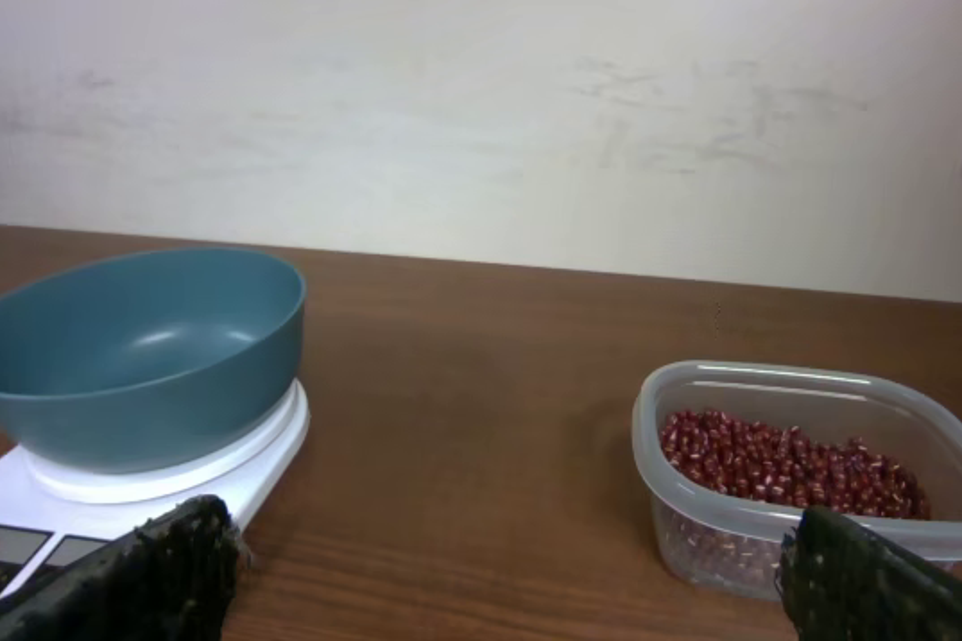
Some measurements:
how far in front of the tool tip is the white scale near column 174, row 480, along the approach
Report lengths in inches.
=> Around 6.4 inches
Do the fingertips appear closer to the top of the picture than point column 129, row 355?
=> No
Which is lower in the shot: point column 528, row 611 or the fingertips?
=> Point column 528, row 611
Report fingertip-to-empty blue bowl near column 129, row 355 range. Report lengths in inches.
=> Around 14.7 inches
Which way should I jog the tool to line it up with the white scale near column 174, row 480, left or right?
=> Left
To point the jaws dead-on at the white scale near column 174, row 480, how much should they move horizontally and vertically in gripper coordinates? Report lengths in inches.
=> 7.0 inches to the left; 5.0 inches down
